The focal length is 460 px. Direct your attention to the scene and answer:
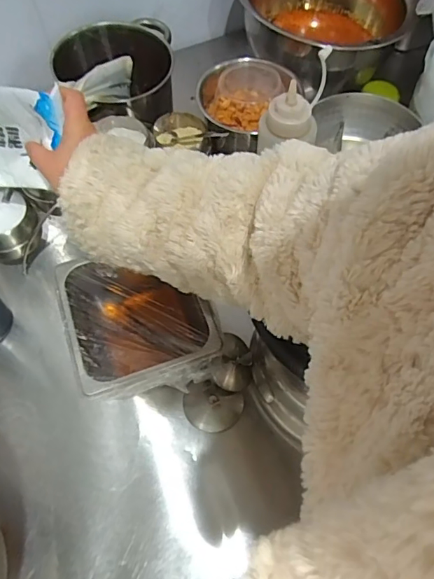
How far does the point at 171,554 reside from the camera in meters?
0.505

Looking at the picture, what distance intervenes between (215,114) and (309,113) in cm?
26.9

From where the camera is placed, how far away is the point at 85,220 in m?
0.448

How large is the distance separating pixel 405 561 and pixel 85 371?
427 millimetres

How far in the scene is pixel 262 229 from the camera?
1.037 ft

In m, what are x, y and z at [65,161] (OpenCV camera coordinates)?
(-0.145, -0.126, 0.468)

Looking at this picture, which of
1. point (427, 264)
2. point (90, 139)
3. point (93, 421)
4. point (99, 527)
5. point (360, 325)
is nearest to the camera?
point (427, 264)

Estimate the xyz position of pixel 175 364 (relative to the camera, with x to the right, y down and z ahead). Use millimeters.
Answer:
(-42, 80, 503)

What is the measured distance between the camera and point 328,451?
26.5 centimetres

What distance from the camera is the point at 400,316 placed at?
0.201m

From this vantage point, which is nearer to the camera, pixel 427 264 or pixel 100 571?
pixel 427 264

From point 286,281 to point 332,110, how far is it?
538 mm

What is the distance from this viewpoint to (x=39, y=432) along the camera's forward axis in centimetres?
57.3

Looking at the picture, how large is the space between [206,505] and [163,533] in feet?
0.192

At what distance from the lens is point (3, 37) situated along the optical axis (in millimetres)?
757

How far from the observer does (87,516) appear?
0.526 metres

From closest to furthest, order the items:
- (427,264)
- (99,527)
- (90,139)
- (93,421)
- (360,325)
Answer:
(427,264), (360,325), (90,139), (99,527), (93,421)

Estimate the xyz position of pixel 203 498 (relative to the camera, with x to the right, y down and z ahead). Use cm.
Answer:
(-1.3, 24.6, 54.8)

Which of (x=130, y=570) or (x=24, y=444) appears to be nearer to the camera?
(x=130, y=570)

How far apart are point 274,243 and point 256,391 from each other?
1.052ft

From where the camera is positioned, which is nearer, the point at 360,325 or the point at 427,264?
the point at 427,264

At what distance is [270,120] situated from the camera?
508 millimetres

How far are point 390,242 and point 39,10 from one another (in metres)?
0.783
